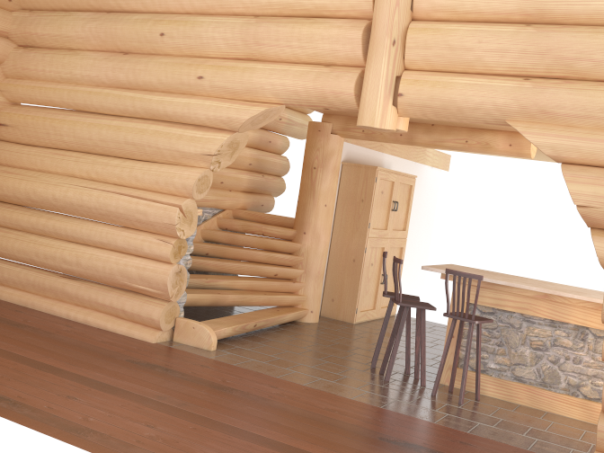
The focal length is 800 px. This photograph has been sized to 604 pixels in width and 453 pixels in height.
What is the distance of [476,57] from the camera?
7.27 meters

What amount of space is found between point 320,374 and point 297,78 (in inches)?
123

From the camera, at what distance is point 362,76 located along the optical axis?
7.84 m

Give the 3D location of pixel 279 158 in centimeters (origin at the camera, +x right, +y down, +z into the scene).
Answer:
(-38, -111, 1302)

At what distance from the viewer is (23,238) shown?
31.9 ft

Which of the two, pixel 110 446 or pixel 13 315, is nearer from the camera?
pixel 110 446

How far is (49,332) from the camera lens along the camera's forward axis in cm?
846

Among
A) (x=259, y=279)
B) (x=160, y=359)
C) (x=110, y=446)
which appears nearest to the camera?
(x=110, y=446)

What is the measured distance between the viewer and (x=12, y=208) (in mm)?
9872

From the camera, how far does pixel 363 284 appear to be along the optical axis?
483 inches

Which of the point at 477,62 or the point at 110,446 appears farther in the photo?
the point at 477,62

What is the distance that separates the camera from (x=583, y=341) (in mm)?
8452

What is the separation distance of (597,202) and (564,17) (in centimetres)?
167

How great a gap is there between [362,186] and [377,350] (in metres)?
3.54

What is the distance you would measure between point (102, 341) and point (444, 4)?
4.88 metres

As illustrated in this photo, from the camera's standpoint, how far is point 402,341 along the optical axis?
1137 cm

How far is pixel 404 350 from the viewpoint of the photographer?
10647 millimetres

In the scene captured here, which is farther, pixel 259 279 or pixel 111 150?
pixel 259 279

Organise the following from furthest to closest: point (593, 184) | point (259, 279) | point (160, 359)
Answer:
1. point (259, 279)
2. point (160, 359)
3. point (593, 184)

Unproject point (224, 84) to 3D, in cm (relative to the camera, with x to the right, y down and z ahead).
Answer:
(-83, -152, 843)

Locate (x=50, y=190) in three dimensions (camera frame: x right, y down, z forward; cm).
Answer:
(-301, -42, 937)

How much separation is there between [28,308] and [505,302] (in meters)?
5.52

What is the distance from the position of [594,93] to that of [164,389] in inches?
176
